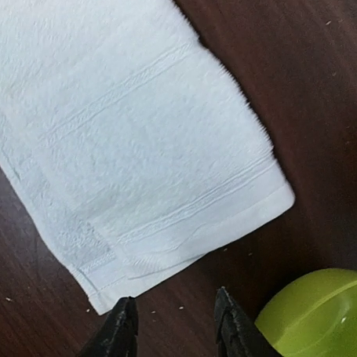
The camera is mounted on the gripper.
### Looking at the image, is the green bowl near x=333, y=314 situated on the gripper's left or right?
Right.

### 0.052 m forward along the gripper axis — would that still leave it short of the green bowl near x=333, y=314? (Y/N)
N.

